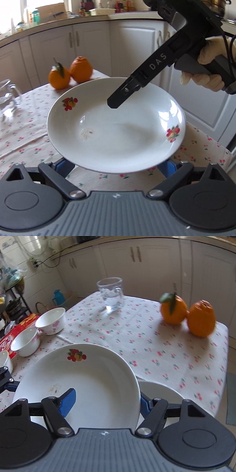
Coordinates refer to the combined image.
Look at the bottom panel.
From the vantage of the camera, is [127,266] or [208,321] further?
[127,266]

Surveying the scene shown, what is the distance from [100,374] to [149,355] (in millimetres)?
166

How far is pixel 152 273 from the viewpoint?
963mm

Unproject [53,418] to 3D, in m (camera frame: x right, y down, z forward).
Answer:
(-0.034, 0.035, 0.061)

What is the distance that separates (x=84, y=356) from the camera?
0.167 metres

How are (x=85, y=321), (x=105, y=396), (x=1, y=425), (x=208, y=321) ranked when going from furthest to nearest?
1. (x=85, y=321)
2. (x=208, y=321)
3. (x=105, y=396)
4. (x=1, y=425)

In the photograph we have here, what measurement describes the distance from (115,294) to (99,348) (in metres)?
0.301

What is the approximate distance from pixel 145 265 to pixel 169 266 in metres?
0.205

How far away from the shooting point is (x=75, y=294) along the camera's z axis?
1.715 meters

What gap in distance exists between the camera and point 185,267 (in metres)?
0.754

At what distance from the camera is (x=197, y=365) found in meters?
0.258

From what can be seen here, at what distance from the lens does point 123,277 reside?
1152 millimetres

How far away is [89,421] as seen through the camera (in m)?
0.135

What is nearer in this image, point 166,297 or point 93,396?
point 93,396

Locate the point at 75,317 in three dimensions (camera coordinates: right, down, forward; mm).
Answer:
(-152, -137, 463)

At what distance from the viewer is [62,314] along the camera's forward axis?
0.418 m

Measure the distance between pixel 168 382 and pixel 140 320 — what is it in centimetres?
20.7

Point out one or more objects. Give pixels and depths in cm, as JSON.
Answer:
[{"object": "plate", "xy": [91, 381], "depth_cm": 16.2}, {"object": "table", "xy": [127, 330], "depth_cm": 36.3}]
